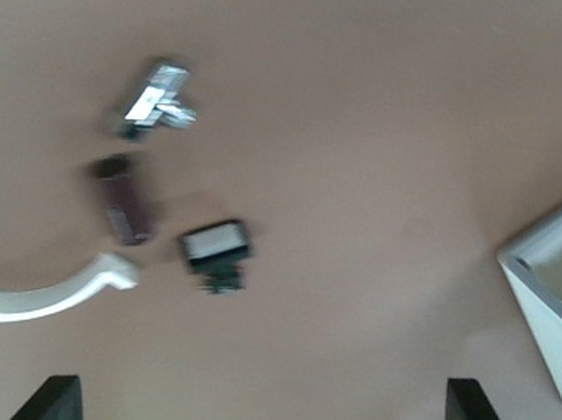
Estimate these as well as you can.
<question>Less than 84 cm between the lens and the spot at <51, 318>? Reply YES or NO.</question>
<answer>YES.</answer>
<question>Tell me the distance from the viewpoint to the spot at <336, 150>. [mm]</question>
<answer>481 mm.</answer>
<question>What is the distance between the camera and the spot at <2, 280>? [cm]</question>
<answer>45.8 cm.</answer>
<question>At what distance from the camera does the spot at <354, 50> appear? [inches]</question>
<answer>17.3 in.</answer>
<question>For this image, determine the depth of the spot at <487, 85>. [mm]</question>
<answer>491 mm.</answer>
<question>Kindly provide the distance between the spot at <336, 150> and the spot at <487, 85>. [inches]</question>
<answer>5.4 in.</answer>
